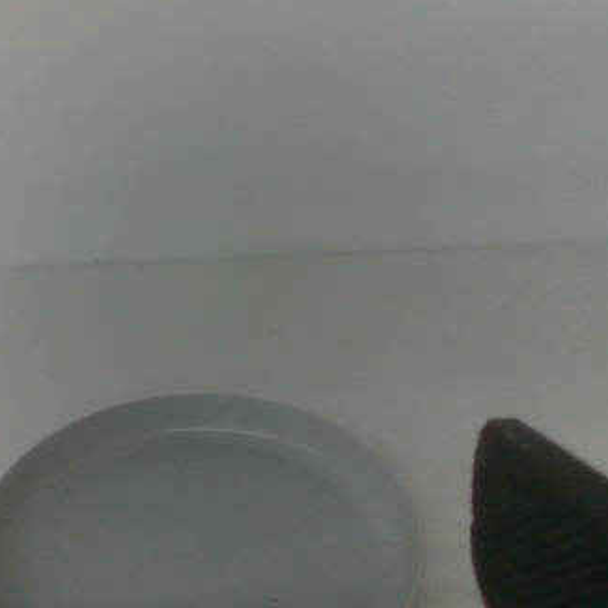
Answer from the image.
how far is the grey bowl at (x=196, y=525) in front of gripper along the direction its pointing
A rough figure will do.
224 millimeters.
In image space from the wrist cam, does the gripper go up or down toward the grey bowl?
Down.
